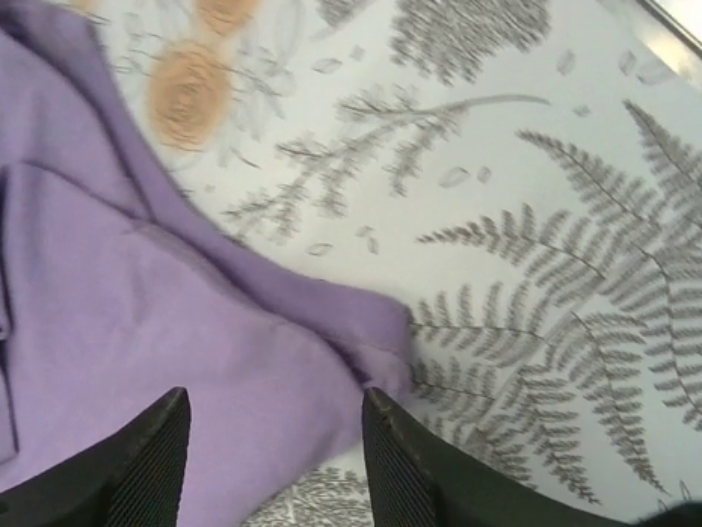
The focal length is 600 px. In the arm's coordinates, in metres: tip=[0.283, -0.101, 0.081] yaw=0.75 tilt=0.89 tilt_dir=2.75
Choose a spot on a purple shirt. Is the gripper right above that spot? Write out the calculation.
Purple shirt: at (65, 292)
Spot straight below the gripper: (349, 370)
Error right in the picture ≈ -0.132 m
Error up in the picture ≈ 0.024 m
Picture right, in the arm's axes = (cos(yaw), sin(yaw)) = (cos(0.75), sin(0.75)) = (0.732, 0.682)
Picture up, in the arm's axes = (-sin(yaw), cos(yaw)) = (-0.682, 0.732)
Move = error right · picture right + error up · picture up = -0.132 · (0.732, 0.682) + 0.024 · (-0.682, 0.732) = (-0.113, -0.072) m
Goal = tip + move = (0.283, -0.101) + (-0.113, -0.072) = (0.170, -0.173) m
Length of the move = √((-0.113)² + (-0.072)²) = 0.134 m
Lined up (within 0.02 m)? 0.134 ≥ 0.02, so no
